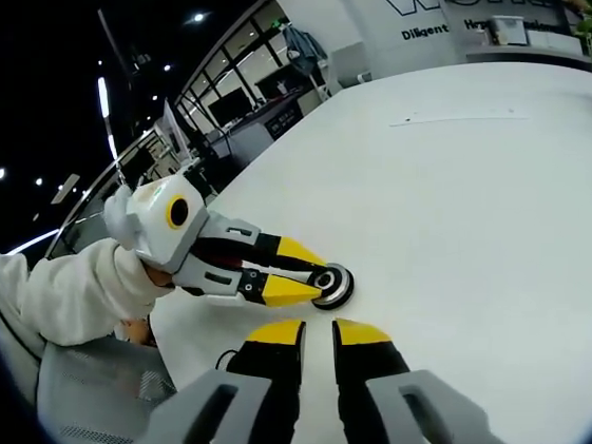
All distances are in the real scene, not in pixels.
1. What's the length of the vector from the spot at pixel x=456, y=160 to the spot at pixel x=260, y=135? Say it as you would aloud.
Two hundred eight centimetres
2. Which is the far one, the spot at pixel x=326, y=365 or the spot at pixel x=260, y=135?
The spot at pixel x=260, y=135
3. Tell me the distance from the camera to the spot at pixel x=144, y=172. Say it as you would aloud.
Two hundred ninety centimetres
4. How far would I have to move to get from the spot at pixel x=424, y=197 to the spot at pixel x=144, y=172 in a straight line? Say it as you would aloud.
Three hundred seventy-nine centimetres
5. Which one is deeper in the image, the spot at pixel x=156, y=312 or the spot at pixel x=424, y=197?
The spot at pixel x=156, y=312
